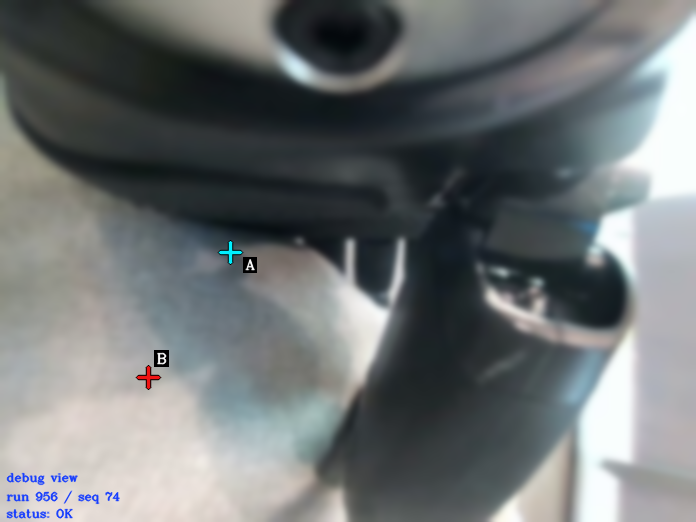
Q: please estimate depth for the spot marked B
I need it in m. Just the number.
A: 0.069
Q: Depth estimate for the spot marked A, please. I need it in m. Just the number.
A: 0.082
